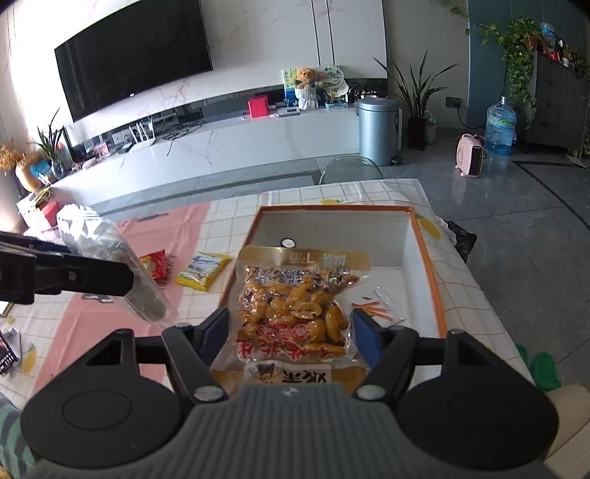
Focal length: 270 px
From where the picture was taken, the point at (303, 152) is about 176.7 centimetres away.
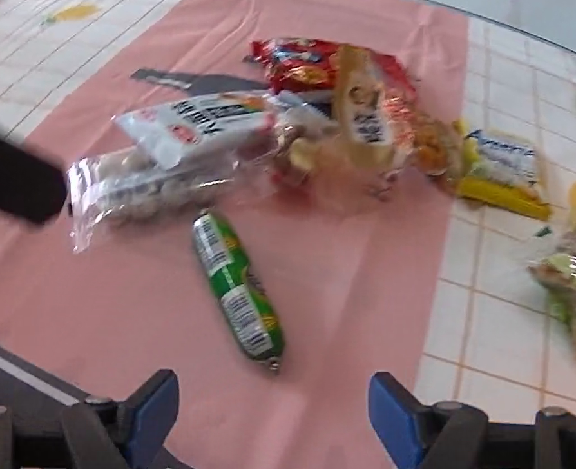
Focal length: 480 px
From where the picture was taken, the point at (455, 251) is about 27.3 centimetres away.
